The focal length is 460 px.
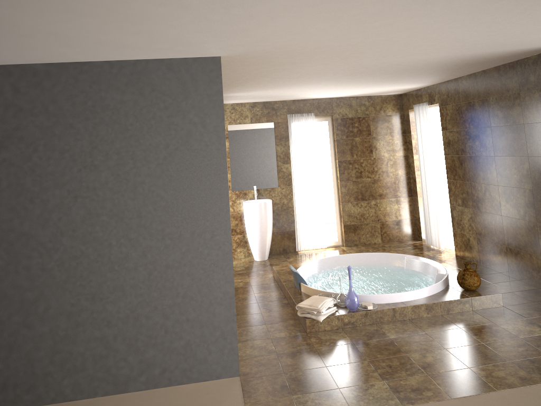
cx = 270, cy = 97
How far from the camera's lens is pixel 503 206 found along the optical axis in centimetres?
548

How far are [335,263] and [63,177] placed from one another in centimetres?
393

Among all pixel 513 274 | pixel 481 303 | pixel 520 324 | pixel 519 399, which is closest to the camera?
pixel 519 399

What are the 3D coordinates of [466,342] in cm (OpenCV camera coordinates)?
(163, 203, 380)

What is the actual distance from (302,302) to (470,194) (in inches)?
119

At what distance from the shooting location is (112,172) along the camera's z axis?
11.6ft

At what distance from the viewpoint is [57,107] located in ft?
11.6

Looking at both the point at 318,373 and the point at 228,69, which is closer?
the point at 318,373

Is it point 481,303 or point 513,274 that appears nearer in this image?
point 481,303

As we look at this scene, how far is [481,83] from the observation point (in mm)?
5783

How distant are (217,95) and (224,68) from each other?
66 centimetres

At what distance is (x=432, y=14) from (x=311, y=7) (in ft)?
2.85

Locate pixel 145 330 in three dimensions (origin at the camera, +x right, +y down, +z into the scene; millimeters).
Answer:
(-945, 1748, 3440)

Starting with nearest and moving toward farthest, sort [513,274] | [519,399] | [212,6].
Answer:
[212,6], [519,399], [513,274]

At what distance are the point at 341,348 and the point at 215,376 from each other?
1091 millimetres

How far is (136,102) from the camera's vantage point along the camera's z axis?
11.9 feet

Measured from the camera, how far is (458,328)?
4.08 m

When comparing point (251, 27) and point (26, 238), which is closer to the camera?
point (251, 27)

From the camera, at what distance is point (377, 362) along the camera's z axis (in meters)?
3.57

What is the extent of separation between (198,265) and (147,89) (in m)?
1.44

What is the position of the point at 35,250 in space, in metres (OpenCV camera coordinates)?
(-1.74, 1.14, 3.39)

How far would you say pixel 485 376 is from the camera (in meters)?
3.25

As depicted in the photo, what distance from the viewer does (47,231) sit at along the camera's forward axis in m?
3.42
